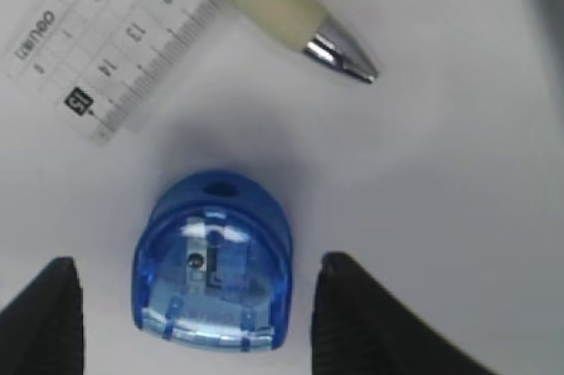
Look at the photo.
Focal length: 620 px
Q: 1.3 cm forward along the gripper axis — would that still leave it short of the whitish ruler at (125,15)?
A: Yes
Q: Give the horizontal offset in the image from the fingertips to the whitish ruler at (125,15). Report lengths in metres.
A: Should be 0.013 m left.
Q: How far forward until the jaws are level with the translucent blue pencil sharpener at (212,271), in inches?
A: Something like 0.5 in.
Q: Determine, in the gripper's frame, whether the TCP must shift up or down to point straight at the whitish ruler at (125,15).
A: It's up in the gripper's frame.
